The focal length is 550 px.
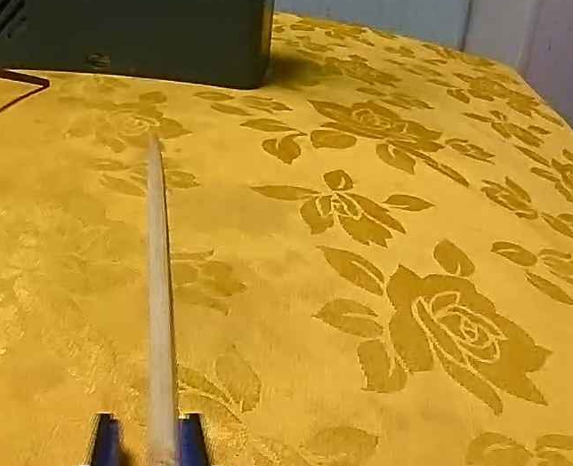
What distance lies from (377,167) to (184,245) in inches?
4.73

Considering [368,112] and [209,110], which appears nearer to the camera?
[209,110]

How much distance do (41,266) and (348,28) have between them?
0.470 metres

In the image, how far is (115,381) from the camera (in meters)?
0.136

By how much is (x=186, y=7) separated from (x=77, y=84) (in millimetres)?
84

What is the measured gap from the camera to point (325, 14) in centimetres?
98.2

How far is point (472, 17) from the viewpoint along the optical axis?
947mm

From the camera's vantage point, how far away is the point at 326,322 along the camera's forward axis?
0.171 m

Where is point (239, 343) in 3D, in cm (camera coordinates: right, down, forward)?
(-1.3, 3.2, 15.7)

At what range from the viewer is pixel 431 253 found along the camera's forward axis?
0.215 m

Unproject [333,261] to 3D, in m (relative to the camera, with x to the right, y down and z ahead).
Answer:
(0.017, 0.010, 0.198)

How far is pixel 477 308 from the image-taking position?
19.1cm

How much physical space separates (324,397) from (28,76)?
0.918ft

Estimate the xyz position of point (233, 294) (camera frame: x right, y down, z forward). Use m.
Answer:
(-0.017, 0.020, 0.175)

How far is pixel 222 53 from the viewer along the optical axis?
0.330m

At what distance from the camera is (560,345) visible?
18.3 centimetres

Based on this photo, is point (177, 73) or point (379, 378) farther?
point (177, 73)

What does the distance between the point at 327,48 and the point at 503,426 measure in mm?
385

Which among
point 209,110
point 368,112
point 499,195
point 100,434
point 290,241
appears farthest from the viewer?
point 368,112

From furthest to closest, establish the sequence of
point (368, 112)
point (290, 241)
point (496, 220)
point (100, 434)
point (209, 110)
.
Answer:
point (368, 112) → point (209, 110) → point (496, 220) → point (290, 241) → point (100, 434)

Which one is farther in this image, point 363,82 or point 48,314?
point 363,82

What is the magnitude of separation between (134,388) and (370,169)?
172 millimetres

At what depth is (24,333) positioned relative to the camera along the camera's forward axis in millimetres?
144
